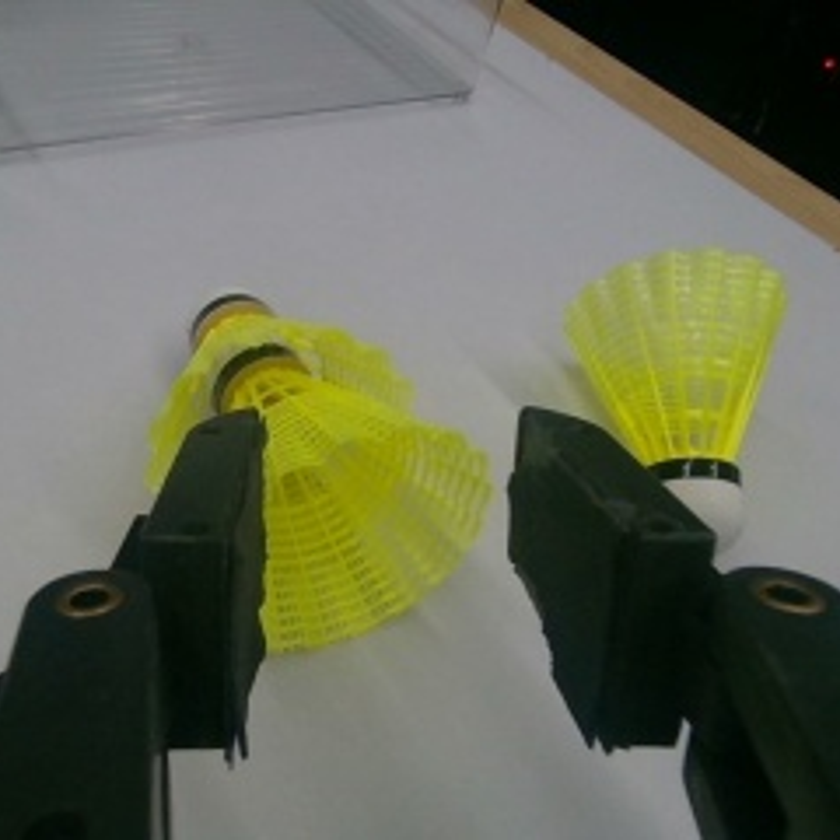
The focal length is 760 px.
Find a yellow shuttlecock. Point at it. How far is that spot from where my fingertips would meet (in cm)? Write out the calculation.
Where the fingertips would meet: at (384, 464), depth ≈ 11.2 cm
Yellow shuttlecock: at (372, 477), depth ≈ 19.1 cm
Forward = object depth - fingertip depth = 19.1 - 11.2 = 7.9 cm
Right of the fingertips ≈ 0.3 cm
Down from the fingertips ≈ 0.8 cm
Total distance = sqrt(forward^2 + right^2 + down^2) = sqrt(7.9^2 + 0.3^2 + 0.8^2) = 7.9 cm
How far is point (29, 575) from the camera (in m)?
0.180
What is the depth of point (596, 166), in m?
0.370
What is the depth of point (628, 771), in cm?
17.2
